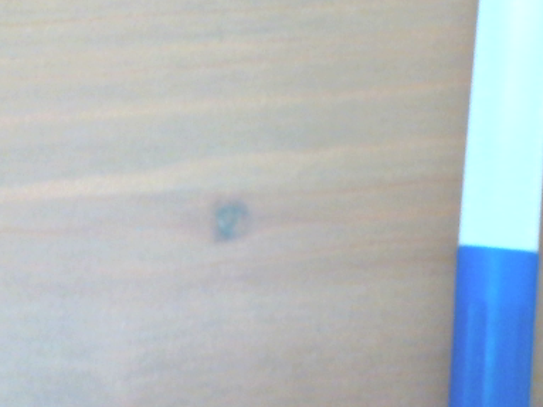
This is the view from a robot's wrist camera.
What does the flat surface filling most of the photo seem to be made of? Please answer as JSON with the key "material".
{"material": "wood"}
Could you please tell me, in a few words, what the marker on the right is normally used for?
Writing or drawing
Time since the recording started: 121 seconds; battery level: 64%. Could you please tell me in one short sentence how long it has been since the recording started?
It has been 121 seconds since the recording started.
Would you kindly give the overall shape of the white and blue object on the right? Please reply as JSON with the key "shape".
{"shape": "long cylinder"}
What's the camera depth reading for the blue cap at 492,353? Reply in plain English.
I'd say 16.1 centimeters.
